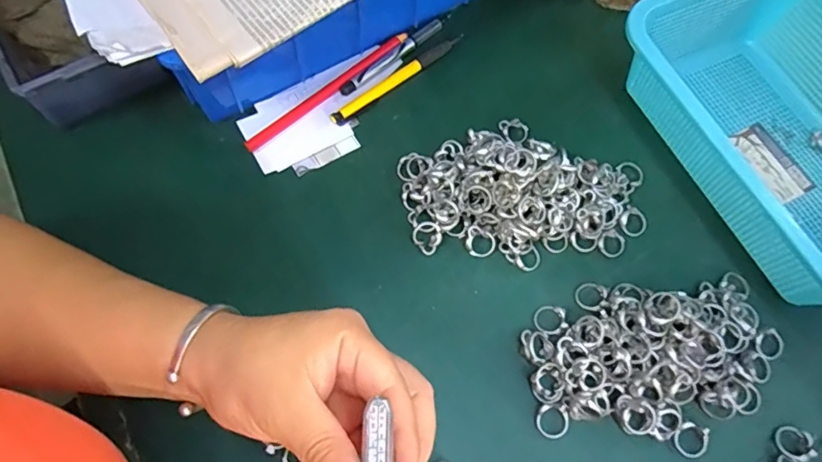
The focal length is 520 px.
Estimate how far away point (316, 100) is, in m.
0.41
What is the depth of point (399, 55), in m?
0.43
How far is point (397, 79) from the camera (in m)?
0.43
